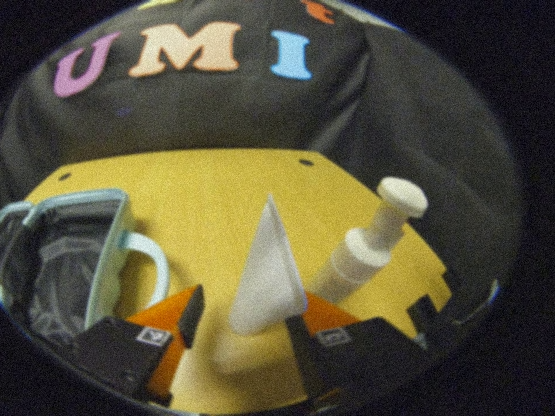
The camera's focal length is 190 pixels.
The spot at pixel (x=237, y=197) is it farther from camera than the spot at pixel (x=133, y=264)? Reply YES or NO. YES
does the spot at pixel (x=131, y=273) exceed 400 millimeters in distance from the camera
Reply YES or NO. NO
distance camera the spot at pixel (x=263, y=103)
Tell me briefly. Approximately 575 millimeters.
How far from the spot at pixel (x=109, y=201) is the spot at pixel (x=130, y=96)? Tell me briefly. About 489 millimeters, straight-line.
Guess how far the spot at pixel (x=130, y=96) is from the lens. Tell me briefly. Around 347 millimeters.
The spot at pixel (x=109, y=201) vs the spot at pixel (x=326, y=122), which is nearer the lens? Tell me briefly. The spot at pixel (x=109, y=201) is the nearer one.
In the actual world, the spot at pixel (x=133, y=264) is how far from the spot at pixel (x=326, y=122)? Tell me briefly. Looks like 856 millimeters.
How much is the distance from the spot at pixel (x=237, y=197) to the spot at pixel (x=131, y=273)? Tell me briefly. That's roughly 261 millimeters.
